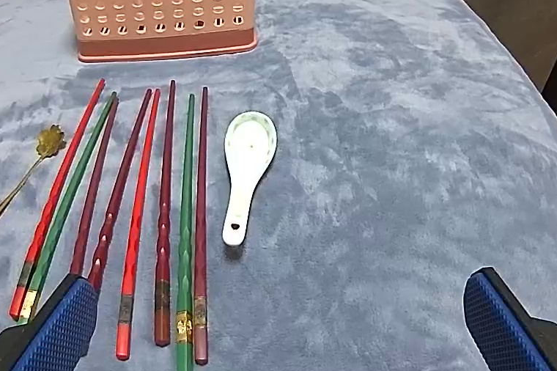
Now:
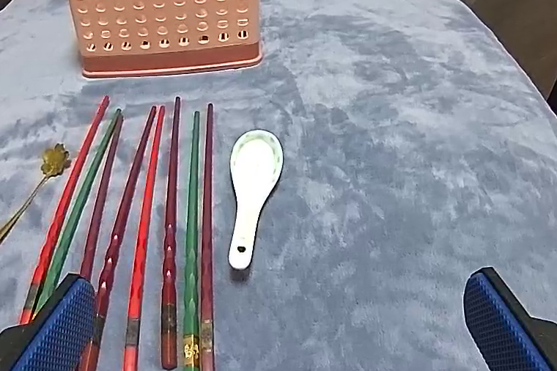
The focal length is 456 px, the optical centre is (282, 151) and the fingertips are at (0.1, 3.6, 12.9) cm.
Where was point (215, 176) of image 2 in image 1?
[210, 157]
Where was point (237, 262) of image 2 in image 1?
[230, 239]
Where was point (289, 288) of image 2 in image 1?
[282, 266]
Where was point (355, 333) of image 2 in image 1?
[348, 311]
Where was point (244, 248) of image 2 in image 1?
[238, 226]
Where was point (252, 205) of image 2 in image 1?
[246, 185]
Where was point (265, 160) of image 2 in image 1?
[259, 141]
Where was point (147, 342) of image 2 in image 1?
[140, 320]
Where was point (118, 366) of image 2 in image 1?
[111, 343]
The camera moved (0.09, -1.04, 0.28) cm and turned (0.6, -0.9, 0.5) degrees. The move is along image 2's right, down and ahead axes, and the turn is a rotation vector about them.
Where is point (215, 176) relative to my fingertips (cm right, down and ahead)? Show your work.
Same point in image 1: (210, 157)
Lens distortion: small
Corrected for the turn = (210, 157) rotated by (-0.6, 0.9, -0.5) degrees = (217, 162)
Disparity in y = 162 - 176 = -14 px
Pixels from centre = 162 - 151 = 11 px
Depth = (focal length · move down - pixels from centre · move ahead) / disparity = (456 · (-1.04) - 11 · 0.28) / (-14) = (-474.24 - 3.08) / (-14) = -477.32 / (-14) = 34.1 cm
Right of the camera = (x - centre x) · depth / focal length = (215 - 282) · 34.1 / 456 = -5.0 cm
Down from the camera = (y - centre y) · depth / focal length = (176 - 151) · 34.1 / 456 = 1.9 cm
Offset = (right, down, depth) - fingertips = (-5.0, 1.9, 34.1) - (0.1, 3.6, 12.9) = (-5.1, -1.7, 21.2) cm
Between the fingers? no
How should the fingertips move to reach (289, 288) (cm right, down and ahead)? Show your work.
Same point in image 1: (282, 266)
Lens distortion: too large to triangulate
Depth ≈ 26.9 cm
Right of the camera ≈ 0.4 cm
Down from the camera ≈ 8.4 cm
Offset = (right, down, depth) - fingertips = (0.4, 8.4, 26.9) - (0.1, 3.6, 12.9) = (0.3, 4.8, 14.0) cm
Between the fingers? no
